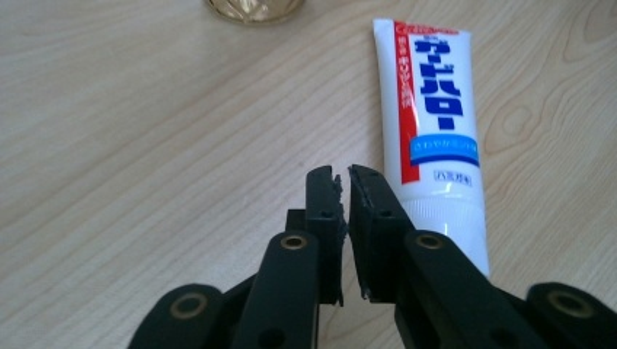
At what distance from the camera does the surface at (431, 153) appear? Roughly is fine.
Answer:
About 13 centimeters.
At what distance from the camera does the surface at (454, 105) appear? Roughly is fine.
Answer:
About 14 centimeters.
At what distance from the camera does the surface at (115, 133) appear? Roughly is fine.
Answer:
About 16 centimeters.
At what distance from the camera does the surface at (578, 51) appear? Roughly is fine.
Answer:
About 21 centimeters.
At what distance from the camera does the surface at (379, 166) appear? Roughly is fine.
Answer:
About 16 centimeters.
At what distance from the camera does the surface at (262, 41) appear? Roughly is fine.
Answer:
About 19 centimeters.
